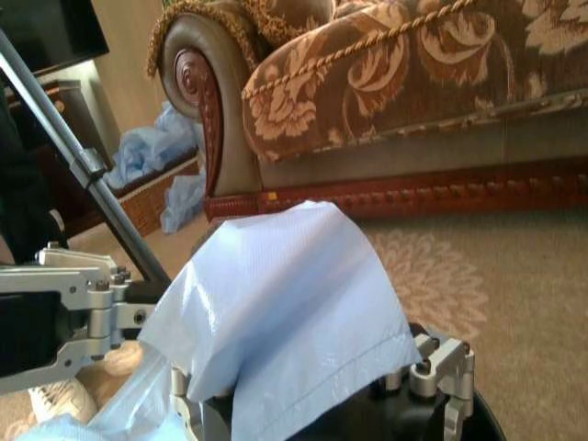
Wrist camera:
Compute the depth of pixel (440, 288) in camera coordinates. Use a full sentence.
Pixel (440, 288) lies at roughly 27.6 inches from the camera.

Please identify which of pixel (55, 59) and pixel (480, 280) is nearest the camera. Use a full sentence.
Pixel (55, 59) and pixel (480, 280) differ in depth, and the closer of them is pixel (480, 280).

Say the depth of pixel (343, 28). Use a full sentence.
The distance between the lens and pixel (343, 28) is 27.1 inches.

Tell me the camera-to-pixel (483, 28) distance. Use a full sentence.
The range from the camera to pixel (483, 28) is 21.7 inches.

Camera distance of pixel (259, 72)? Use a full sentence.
Along the camera's viewing axis, pixel (259, 72) is 31.3 inches out.

